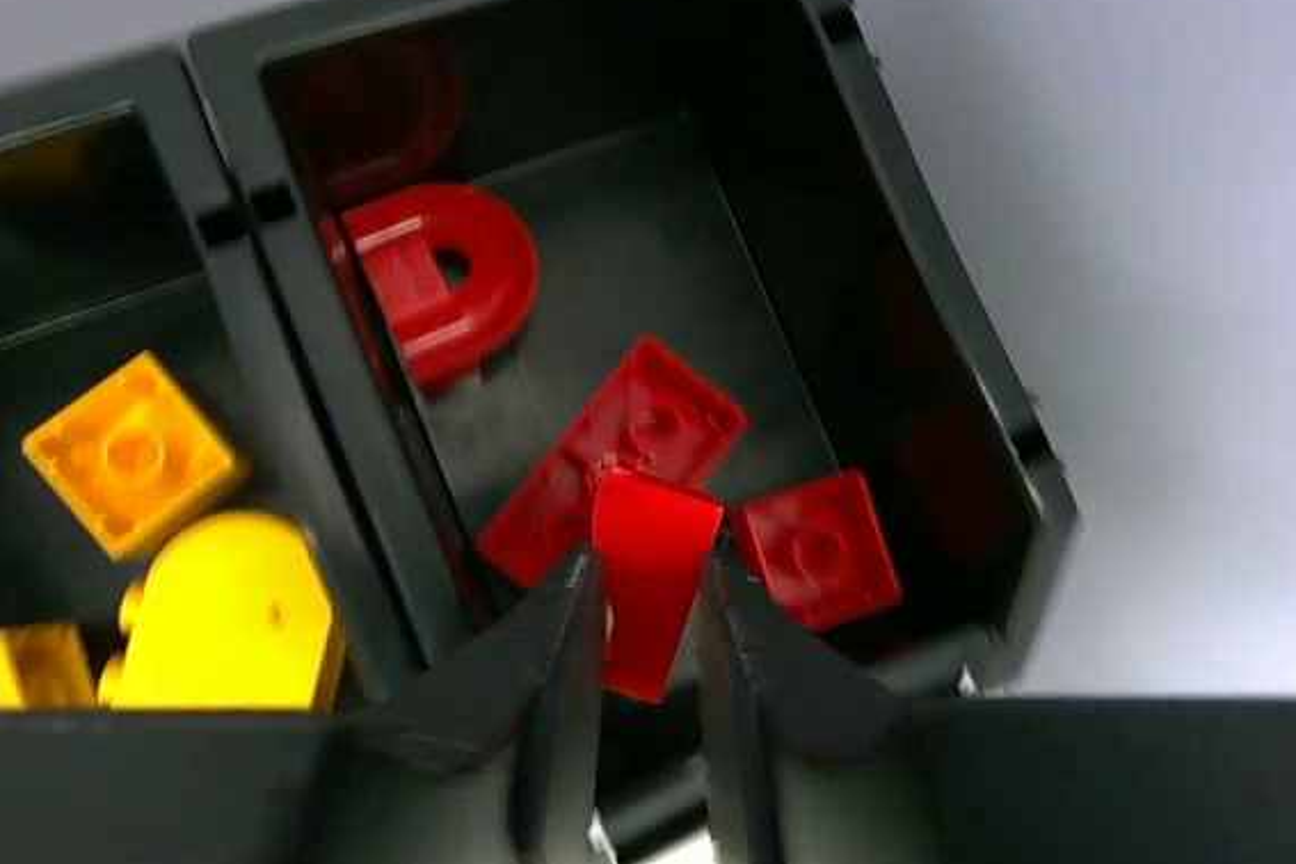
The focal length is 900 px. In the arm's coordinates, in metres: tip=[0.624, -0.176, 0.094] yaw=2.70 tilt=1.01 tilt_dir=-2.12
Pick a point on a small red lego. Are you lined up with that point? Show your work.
Small red lego: pixel (810, 538)
Spot straight below the gripper: (648, 563)
Error right in the picture ≈ 0.048 m
Error up in the picture ≈ 0.006 m
Picture right, in the arm's axes = (cos(yaw), sin(yaw)) = (cos(2.70), sin(2.70)) = (-0.904, 0.427)
Picture up, in the arm's axes = (-sin(yaw), cos(yaw)) = (-0.427, -0.904)
Move = error right × picture right + error up × picture up = 0.048 × (-0.904, 0.427) + 0.006 × (-0.427, -0.904) = (-0.046, 0.015) m
Target = tip + move = (0.624, -0.176) + (-0.046, 0.015) = (0.578, -0.161) m
Length of the move = √((-0.046)² + 0.015²) = 0.048 m
Lined up (within 0.02 m)? 0.048 ≥ 0.02, so no
